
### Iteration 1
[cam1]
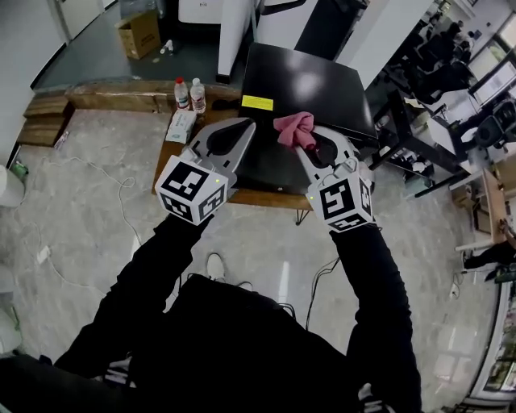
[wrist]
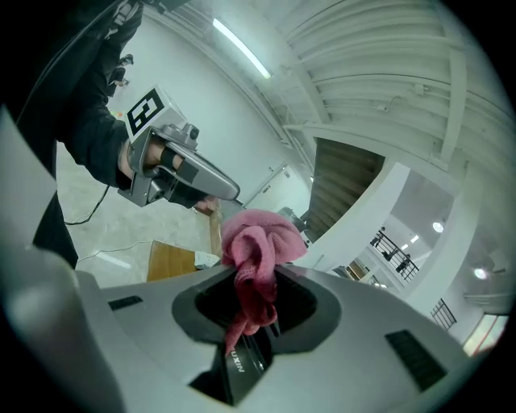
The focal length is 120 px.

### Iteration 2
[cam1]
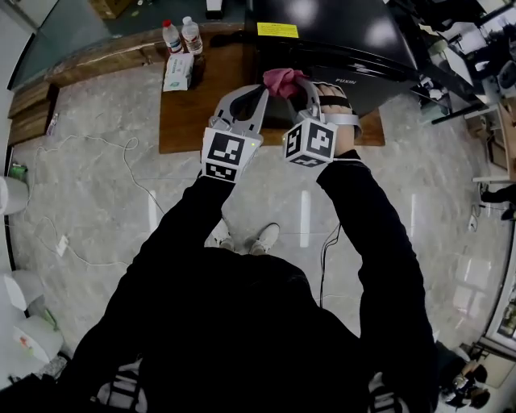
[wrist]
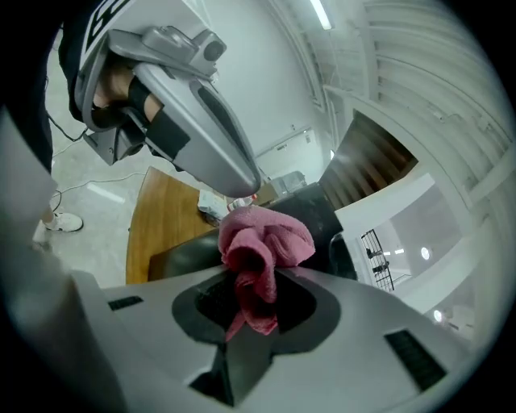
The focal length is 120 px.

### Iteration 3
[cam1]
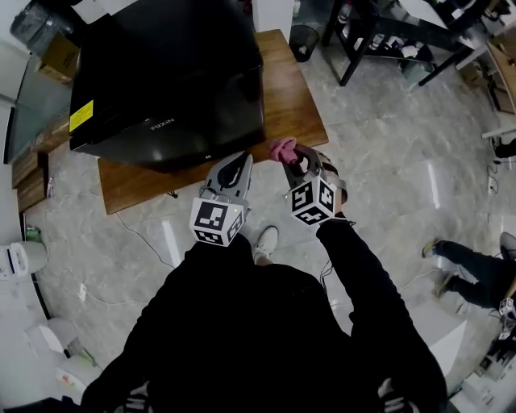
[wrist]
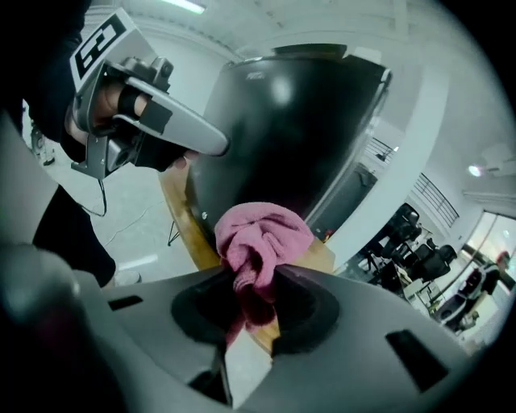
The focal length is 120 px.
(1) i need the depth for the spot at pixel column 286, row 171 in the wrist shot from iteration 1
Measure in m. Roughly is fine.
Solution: About 3.9 metres from the camera.
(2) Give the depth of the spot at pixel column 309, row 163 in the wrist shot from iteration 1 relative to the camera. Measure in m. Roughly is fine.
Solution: Close to 3.2 metres.
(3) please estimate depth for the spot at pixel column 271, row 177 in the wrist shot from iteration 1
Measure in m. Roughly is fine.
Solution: Maybe 3.8 metres.
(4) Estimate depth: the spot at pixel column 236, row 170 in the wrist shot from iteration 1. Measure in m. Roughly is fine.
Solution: The camera is 3.3 metres from the spot at pixel column 236, row 170 in the wrist shot from iteration 1.
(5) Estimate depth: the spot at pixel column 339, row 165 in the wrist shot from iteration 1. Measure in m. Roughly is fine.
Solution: I'd say 1.9 metres.
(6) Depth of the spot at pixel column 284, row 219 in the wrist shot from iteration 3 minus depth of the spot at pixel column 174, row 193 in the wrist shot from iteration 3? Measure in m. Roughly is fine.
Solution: -0.4 metres.
